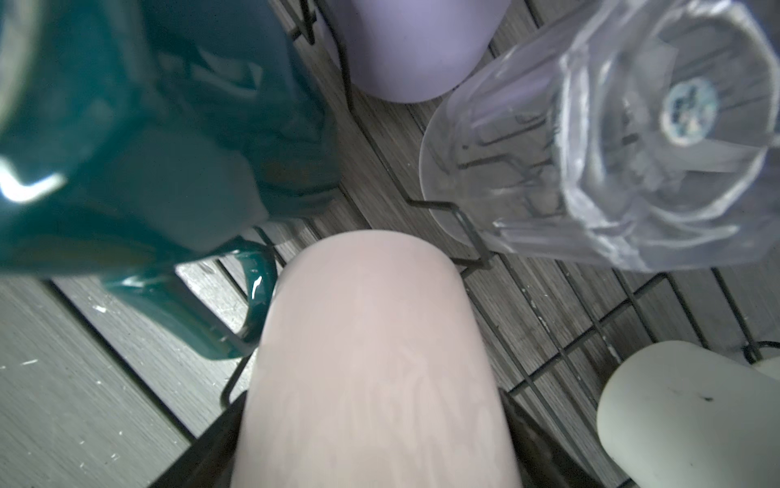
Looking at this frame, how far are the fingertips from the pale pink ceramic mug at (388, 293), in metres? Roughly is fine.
0.04
